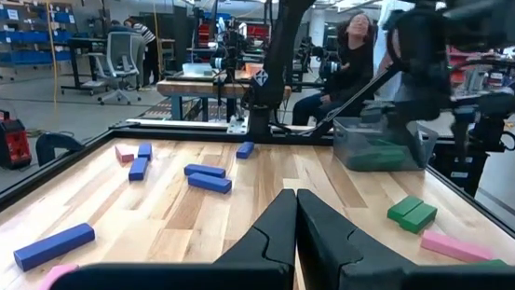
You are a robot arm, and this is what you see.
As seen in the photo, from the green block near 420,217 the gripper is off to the left.
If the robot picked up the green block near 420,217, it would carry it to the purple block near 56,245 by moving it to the left in the frame.
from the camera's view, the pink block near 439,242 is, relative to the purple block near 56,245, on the right.
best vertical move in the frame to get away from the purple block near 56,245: up
